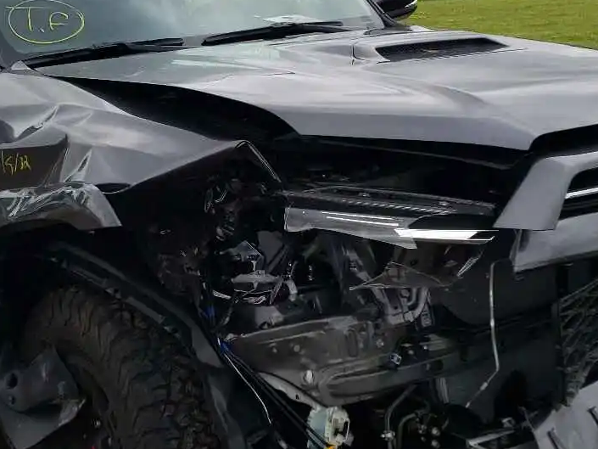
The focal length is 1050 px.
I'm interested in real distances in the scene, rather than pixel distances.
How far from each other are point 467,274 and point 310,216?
381mm

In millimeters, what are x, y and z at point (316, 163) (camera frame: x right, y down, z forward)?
(41, -147, 2534)

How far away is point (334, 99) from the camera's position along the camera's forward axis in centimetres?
245

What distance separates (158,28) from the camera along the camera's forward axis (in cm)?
336

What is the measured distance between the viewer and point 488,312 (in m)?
2.47

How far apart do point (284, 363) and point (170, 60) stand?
1023 millimetres

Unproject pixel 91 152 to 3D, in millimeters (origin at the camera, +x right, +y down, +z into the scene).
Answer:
(-523, -181, 2613)

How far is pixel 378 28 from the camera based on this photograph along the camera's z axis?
391cm

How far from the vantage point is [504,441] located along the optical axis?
2.39m

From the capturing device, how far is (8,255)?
2.93 meters

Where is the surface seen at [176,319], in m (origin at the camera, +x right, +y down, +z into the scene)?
(-0.31, 0.24, 2.61)

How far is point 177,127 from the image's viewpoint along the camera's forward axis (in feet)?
8.31

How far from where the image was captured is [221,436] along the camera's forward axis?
2475 mm

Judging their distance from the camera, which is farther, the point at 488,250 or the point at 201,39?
the point at 201,39

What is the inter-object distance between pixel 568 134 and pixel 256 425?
99 centimetres

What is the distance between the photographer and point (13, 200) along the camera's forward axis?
9.06ft

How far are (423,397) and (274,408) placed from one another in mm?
360

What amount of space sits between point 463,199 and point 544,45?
1.09 metres

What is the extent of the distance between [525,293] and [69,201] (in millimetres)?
1129

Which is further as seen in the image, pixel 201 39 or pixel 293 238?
pixel 201 39

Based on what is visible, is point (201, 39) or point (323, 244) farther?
point (201, 39)
